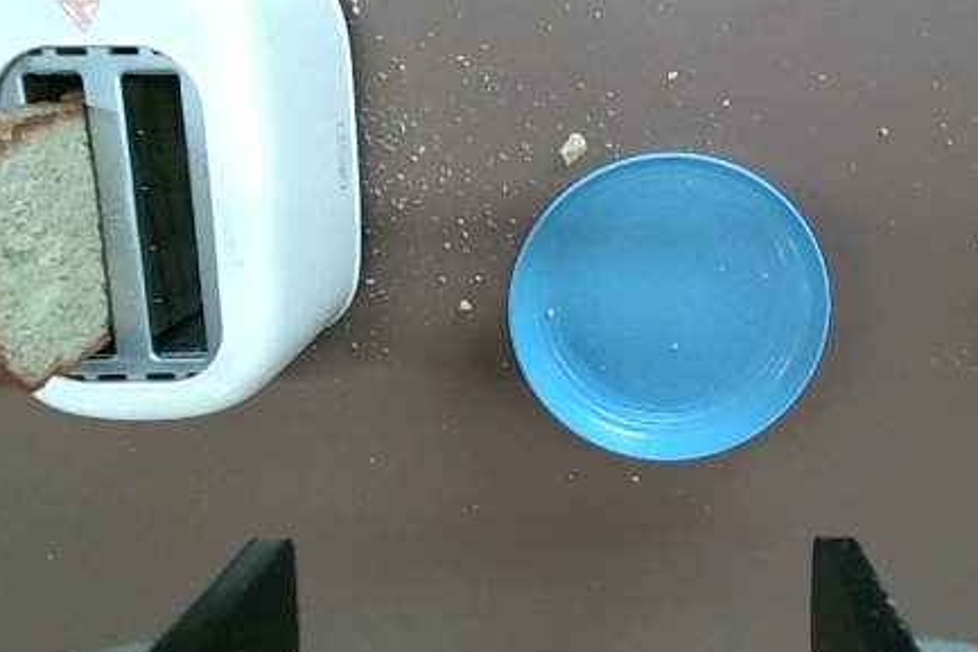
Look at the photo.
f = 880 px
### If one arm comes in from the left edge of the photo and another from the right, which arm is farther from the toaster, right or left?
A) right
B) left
A

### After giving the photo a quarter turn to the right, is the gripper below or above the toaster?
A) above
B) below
B

